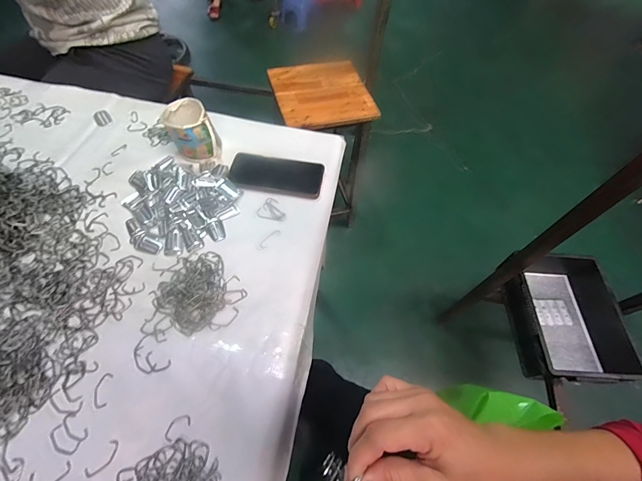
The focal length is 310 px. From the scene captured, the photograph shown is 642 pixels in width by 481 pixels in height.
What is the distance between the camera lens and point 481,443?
23.1 cm

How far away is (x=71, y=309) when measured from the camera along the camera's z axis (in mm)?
434

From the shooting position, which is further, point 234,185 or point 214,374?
point 234,185

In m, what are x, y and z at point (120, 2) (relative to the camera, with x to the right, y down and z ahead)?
(-0.466, -0.553, 0.728)

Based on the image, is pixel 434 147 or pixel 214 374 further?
pixel 434 147

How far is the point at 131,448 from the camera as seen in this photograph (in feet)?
1.160

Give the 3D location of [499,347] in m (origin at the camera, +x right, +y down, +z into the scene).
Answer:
(0.665, 0.399, 1.166)

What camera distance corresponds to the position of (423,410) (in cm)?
23.4

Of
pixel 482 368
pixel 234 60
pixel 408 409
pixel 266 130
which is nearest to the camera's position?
pixel 408 409

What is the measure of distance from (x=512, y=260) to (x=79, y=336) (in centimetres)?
99.4

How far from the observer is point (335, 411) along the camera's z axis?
0.746 meters

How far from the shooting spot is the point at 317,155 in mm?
609

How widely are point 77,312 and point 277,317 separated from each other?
10.79 inches

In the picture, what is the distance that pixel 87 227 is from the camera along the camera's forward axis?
1.663 feet

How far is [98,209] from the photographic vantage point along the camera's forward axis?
0.524 metres

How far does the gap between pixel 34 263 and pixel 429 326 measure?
46.25 inches

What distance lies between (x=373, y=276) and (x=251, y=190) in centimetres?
83.8

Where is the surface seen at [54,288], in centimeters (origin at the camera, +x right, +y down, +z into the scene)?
(-38.0, 6.9, 44.8)

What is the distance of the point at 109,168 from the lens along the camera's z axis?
1.877ft

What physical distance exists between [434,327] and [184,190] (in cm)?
105.2

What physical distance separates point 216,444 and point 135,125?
0.598 metres

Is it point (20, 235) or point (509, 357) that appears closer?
point (20, 235)

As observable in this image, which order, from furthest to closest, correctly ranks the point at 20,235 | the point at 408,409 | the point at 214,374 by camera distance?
the point at 20,235 > the point at 214,374 > the point at 408,409
